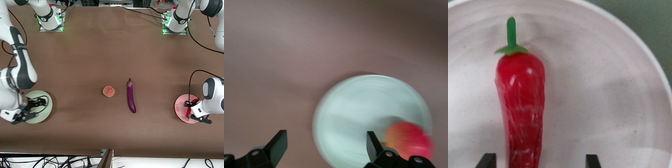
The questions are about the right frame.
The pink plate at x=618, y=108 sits 0.171 meters from the camera.
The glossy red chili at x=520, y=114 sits 0.149 meters from the camera.
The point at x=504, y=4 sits 0.141 meters from the camera.
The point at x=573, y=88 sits 0.170 meters from the camera.
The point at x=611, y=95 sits 0.168 meters from the camera.
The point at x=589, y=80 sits 0.167 meters from the camera.
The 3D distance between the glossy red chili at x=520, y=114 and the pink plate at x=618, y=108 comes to 0.067 meters.
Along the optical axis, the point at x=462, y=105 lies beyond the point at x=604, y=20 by 0.024 meters.
